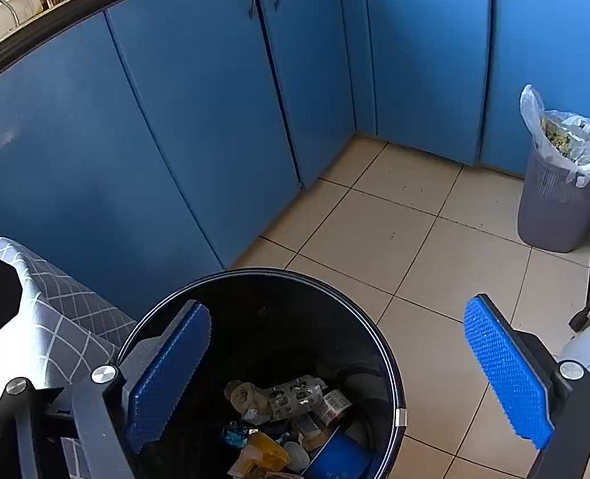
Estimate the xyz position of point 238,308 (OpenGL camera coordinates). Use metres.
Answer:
(-0.052, -0.063, -0.313)

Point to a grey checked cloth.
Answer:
(52,302)

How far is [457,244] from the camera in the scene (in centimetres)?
89.2

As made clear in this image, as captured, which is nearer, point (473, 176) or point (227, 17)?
point (227, 17)

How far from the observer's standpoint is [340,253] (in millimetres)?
961

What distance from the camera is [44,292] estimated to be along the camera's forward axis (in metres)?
0.266

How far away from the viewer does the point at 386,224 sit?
39.23 inches

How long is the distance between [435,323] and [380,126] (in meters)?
0.731

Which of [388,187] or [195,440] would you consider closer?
[195,440]

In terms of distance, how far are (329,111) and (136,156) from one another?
663 mm

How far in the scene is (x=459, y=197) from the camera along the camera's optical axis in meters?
0.999

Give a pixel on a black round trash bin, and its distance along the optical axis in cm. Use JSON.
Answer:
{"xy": [383, 365], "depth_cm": 21.9}

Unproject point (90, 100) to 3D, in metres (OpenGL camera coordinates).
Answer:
(-0.353, 0.220, -0.486)

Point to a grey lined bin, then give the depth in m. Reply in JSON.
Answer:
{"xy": [560, 194], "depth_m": 0.644}

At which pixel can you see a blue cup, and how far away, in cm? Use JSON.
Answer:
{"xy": [338, 467], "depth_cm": 31.6}

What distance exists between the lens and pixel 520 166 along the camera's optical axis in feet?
3.028

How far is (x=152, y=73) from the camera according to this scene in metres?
0.562

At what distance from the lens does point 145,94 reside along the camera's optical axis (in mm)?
568

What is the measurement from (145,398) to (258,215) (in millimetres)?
913

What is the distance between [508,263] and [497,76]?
517 millimetres

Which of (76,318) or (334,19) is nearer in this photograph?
(76,318)
